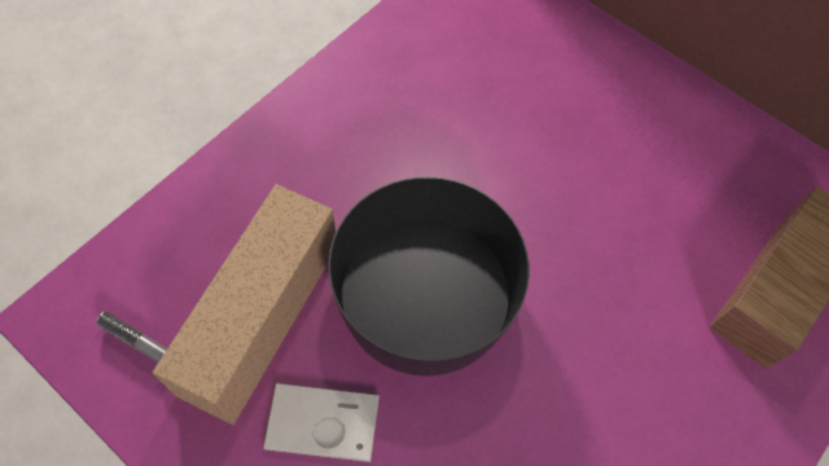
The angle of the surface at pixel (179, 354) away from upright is 90 degrees.
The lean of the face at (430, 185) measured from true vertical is 4 degrees.
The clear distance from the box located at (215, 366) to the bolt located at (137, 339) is 10 millimetres.
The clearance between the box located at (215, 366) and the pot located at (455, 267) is 12 millimetres.
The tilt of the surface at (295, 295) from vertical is 0 degrees.
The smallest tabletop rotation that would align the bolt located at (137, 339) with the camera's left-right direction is 30 degrees.
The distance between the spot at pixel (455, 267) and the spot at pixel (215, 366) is 257 millimetres.
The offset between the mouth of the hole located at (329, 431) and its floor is 4 millimetres.
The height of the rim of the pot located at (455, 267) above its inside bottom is 73 millimetres.
